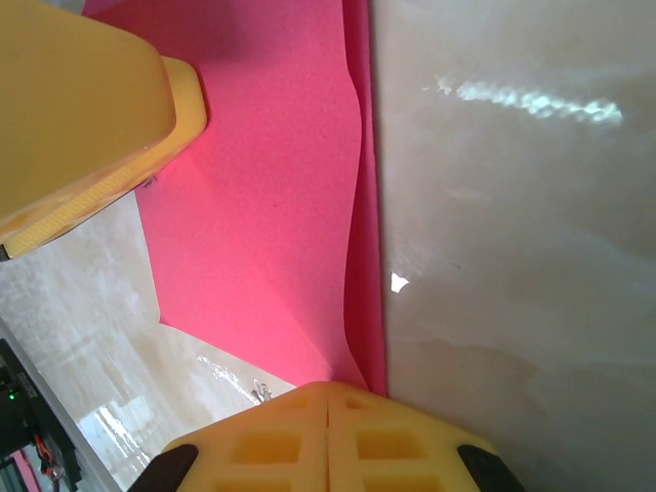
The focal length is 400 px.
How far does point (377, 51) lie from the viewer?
0.202ft

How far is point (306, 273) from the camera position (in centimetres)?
8.5

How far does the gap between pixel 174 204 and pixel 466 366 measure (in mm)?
87

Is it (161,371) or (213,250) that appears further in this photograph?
(161,371)

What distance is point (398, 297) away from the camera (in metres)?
0.072

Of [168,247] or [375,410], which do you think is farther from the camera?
[168,247]

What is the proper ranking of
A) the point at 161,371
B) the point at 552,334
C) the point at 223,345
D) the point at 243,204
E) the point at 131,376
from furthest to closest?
the point at 131,376 > the point at 161,371 > the point at 223,345 > the point at 243,204 > the point at 552,334

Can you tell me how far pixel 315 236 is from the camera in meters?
0.080

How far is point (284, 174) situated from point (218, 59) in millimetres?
28

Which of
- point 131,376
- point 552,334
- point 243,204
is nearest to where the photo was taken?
point 552,334

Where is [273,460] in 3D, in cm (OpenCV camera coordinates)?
(-1.0, 3.7, 7.0)

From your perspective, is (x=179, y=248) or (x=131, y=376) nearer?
(x=179, y=248)

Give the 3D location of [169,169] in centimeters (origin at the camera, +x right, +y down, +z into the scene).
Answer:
(-4.3, -2.2, 10.9)

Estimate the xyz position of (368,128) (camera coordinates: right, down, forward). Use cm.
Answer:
(0.6, -2.0, 6.5)

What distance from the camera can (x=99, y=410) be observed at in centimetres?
24.4

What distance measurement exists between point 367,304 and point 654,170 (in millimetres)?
47

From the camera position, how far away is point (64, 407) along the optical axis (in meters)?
0.316

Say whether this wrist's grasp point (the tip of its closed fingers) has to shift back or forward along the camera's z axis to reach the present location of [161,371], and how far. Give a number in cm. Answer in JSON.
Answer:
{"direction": "forward", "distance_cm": 6.5}

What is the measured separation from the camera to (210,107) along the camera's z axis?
0.294 feet

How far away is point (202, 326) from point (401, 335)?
2.83 inches

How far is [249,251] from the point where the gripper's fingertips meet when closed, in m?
0.040

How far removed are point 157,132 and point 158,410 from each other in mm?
149

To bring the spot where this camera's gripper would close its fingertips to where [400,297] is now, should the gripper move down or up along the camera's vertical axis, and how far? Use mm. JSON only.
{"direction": "up", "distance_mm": 27}

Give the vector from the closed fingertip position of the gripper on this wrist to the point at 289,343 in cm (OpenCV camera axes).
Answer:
(-1.0, -1.3, 0.3)

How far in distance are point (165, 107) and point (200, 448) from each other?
0.177 ft

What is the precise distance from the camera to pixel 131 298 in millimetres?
158

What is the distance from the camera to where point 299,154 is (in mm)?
77
